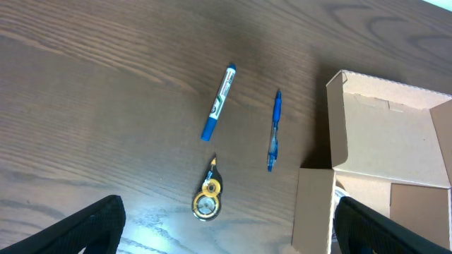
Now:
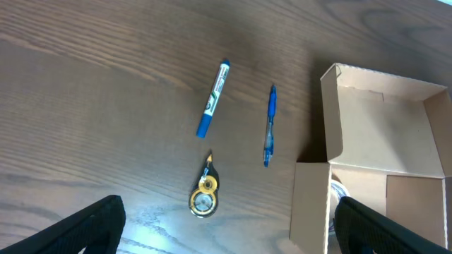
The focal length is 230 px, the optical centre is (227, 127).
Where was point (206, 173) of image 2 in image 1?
[210, 177]
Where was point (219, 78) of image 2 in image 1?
[225, 82]
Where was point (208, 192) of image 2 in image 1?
[211, 196]
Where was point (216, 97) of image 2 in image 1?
[222, 100]
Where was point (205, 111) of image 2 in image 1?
[211, 115]
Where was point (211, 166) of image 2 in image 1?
[215, 170]
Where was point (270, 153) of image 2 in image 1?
[274, 158]
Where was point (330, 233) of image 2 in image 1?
[333, 240]
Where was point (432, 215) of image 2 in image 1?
[437, 225]
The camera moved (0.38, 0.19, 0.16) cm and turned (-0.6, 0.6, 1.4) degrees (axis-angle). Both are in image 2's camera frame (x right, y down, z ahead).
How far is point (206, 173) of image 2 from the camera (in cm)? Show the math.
Match in image 1: (210, 177)
Lens distortion: small
With the camera's turn undone = (210, 177) rotated by (0.6, -0.6, -1.4) degrees = (209, 175)
Shift in x = 209 - 206 = 3 px, too small to triangulate
Depth ~ 36.6 cm
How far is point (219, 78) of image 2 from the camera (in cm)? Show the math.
Match in image 1: (225, 82)
Lens distortion: small
With the camera's turn undone = (225, 82) rotated by (0.6, -0.6, -1.4) degrees = (221, 80)
Shift in x = 221 - 219 = 2 px, too small to triangulate
Depth ~ 38.9 cm
